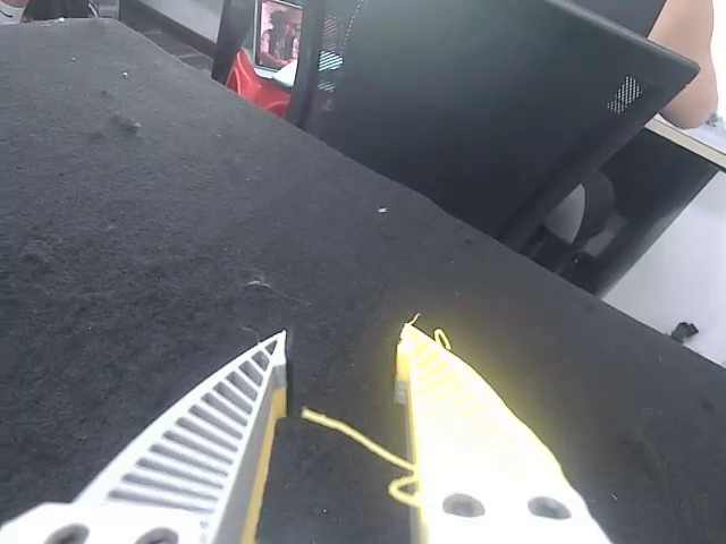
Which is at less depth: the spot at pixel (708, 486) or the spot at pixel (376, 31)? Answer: The spot at pixel (708, 486).
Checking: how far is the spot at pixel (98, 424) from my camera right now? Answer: 8.7 inches.
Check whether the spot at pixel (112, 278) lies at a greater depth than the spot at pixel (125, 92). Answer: Nope.
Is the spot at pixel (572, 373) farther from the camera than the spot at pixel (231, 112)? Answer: Nope.
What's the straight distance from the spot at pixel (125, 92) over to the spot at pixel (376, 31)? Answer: 12.6 inches.
